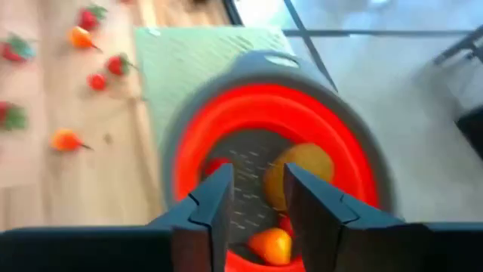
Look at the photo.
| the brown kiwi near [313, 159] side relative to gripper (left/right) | right |
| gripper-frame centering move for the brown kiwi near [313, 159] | right by 5.9 cm, then down by 4.9 cm |
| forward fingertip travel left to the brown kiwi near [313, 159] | 11.7 cm |
